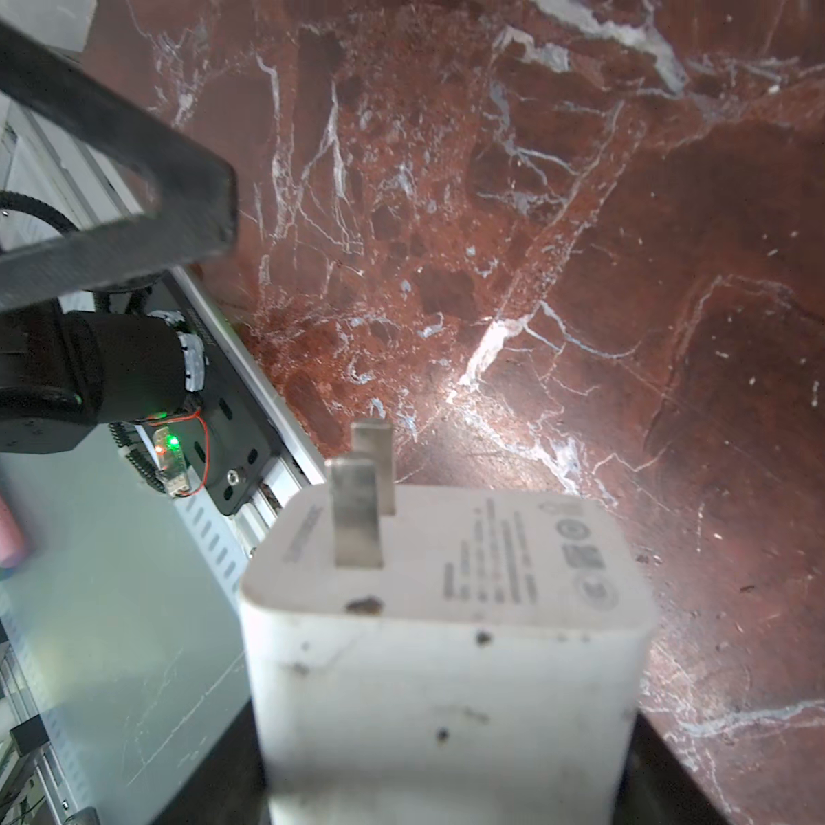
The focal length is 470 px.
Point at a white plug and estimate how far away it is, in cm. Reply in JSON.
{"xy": [449, 625], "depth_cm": 5.6}
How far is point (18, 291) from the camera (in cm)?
9.3
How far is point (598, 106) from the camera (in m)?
0.183
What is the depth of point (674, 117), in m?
0.171
